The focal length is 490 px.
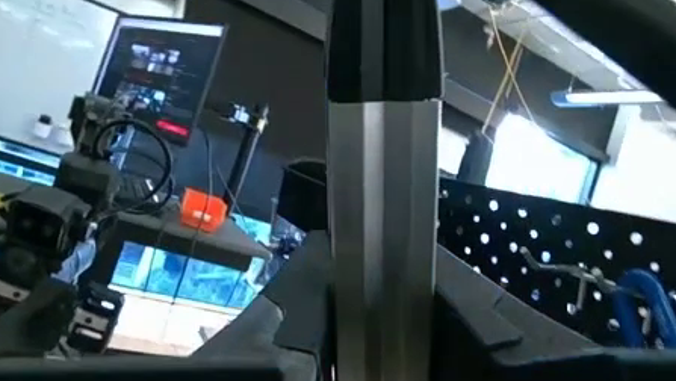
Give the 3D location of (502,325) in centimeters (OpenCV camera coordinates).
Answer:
(2.2, 1.8, 6.6)

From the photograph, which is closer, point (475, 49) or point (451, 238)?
point (451, 238)

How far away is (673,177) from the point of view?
3.97 m

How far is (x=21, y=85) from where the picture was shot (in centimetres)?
246.1

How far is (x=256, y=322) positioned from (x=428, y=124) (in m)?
0.04

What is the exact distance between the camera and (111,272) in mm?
1090

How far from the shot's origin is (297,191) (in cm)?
38.1

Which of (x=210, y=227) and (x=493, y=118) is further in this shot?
(x=493, y=118)

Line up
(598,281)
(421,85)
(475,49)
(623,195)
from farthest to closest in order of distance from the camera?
(623,195)
(475,49)
(598,281)
(421,85)

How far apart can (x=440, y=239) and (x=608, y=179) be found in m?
4.49

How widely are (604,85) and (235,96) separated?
3.25 m

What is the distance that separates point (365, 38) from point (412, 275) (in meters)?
0.04

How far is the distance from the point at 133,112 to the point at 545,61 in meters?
3.66

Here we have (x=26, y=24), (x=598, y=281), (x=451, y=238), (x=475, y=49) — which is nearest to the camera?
(x=598, y=281)

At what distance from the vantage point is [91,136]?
0.60 meters

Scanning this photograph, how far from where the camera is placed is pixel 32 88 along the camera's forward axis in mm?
2485

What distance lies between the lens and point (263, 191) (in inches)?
138.12

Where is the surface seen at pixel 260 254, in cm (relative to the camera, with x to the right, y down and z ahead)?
(-19.3, 16.0, 122.3)

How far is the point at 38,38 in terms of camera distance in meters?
2.48

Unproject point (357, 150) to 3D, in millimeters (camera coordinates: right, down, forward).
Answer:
(3, -6, 72)

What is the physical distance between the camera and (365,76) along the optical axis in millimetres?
70

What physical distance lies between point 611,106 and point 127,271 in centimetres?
453.6

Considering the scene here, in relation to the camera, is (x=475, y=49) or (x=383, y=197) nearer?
(x=383, y=197)
